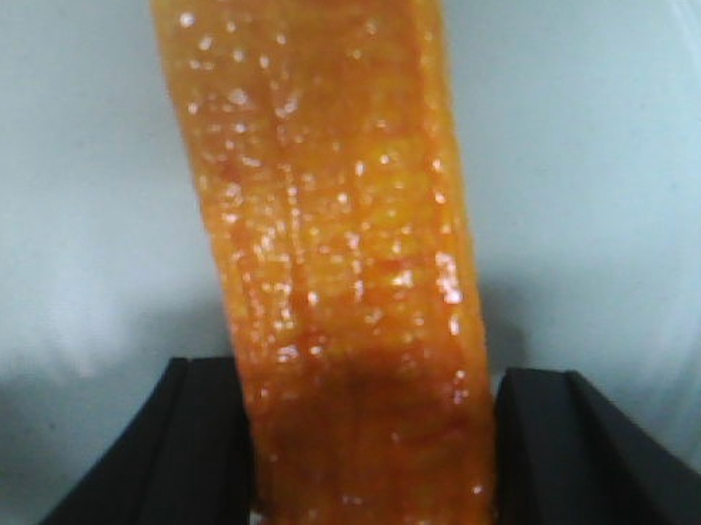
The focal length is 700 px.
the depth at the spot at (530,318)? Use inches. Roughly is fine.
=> 5 inches
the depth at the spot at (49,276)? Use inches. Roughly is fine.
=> 5 inches
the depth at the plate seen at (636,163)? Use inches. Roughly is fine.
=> 5 inches
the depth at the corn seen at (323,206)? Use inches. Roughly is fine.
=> 4 inches
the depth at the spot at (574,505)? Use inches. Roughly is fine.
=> 3 inches
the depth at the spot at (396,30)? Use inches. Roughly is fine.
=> 4 inches
